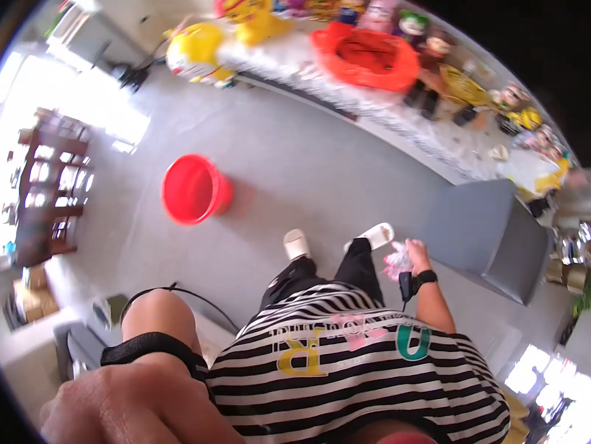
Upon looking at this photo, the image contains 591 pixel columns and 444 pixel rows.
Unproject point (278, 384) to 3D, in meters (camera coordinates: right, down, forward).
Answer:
(-0.019, 0.141, 0.161)

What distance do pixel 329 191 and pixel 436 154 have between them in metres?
0.582

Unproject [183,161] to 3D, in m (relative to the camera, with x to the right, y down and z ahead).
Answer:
(-0.525, -0.275, 0.939)

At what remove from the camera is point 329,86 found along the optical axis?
73.7cm

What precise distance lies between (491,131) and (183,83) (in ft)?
6.037

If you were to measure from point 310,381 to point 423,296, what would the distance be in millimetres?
361

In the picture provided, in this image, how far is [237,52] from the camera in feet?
2.570

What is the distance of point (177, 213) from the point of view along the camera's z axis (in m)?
0.925

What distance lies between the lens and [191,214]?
36.21 inches

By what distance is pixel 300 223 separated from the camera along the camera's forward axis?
47.31 inches

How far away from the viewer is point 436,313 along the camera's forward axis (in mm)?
351

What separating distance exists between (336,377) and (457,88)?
3.333 feet

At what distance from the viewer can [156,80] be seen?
4.086ft

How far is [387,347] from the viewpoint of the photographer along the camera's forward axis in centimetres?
18.5

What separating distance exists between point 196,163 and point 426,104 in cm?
101.0

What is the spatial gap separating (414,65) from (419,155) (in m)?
0.456

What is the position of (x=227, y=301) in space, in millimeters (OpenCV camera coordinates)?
(-397, 451, 1208)

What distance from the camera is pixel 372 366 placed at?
170 mm
